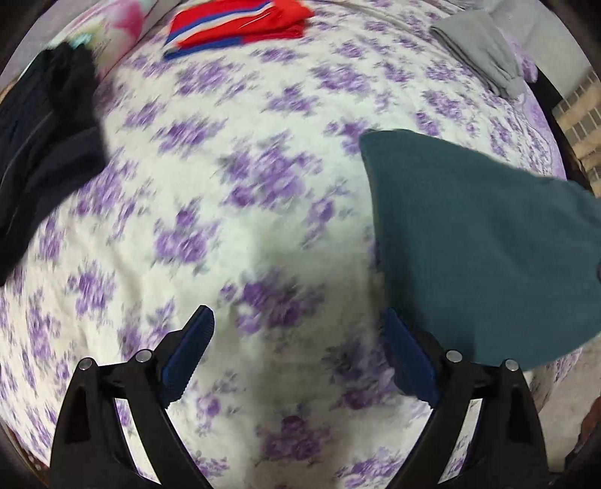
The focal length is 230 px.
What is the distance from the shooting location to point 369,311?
0.149 m

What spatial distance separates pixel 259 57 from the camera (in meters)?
0.214

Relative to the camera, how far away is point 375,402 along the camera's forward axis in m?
0.129

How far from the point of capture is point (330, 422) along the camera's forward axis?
0.123 meters

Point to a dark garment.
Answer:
(41, 143)

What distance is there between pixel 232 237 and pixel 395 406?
172 millimetres

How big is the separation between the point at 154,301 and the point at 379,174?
197 mm

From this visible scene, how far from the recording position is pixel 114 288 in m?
0.133

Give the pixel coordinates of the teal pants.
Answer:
[469,245]

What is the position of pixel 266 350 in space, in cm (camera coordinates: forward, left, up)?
(13.8, 2.1, -6.6)

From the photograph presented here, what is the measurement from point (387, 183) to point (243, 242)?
11.8 cm

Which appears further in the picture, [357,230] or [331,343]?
[357,230]

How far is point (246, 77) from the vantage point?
0.659 ft

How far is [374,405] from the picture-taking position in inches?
5.04

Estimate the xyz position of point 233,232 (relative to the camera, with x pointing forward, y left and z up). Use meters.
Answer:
(0.158, 0.045, 0.011)

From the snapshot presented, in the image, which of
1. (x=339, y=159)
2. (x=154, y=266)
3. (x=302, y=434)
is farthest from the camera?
(x=339, y=159)

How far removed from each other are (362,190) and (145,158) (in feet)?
0.632

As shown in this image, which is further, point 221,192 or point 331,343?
point 221,192

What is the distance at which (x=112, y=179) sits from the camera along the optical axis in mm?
156
